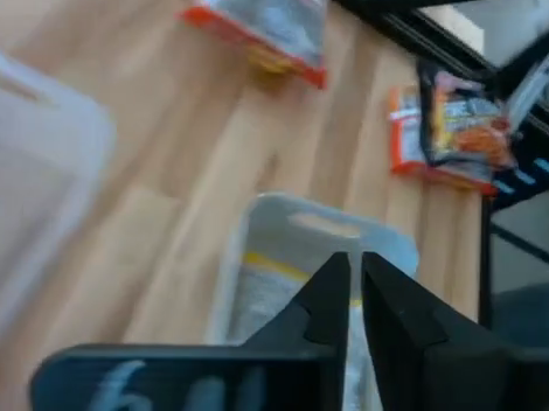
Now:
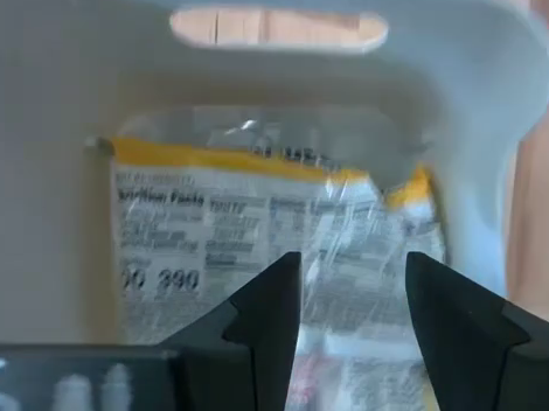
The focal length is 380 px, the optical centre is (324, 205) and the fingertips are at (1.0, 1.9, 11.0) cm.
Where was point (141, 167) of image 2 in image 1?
[253, 264]
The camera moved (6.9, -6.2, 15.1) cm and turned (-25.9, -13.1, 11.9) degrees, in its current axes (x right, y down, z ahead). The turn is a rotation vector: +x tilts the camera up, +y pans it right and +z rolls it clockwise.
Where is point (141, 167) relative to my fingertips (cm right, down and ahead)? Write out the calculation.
Same point in image 1: (253, 264)
Lens distortion: small
Without the rotation = (253, 264) rotated by (25.9, 13.1, -11.9) degrees = (336, 94)
Disparity in x = 336 - 141 = 195 px
Pixels from centre = 336 - 324 = 12 px
Depth = (focal length · move right - pixels from centre · move ahead) / disparity = (380 · 6.9 - 12 · 15.1) / 195 = (2622 - 181.2) / 195 = 2440.8 / 195 = 12.5 cm
Right of the camera = (x - centre x) · depth / focal length = (141 - 324) · 12.5 / 380 = -6.0 cm
Down from the camera = (y - centre y) · depth / focal length = (167 - 205) · 12.5 / 380 = -1.2 cm
Offset = (right, down, depth) - fingertips = (-6.0, -1.2, 12.5) - (1.0, 1.9, 11.0) = (-7.0, -3.1, 1.5) cm
Between the fingers? no
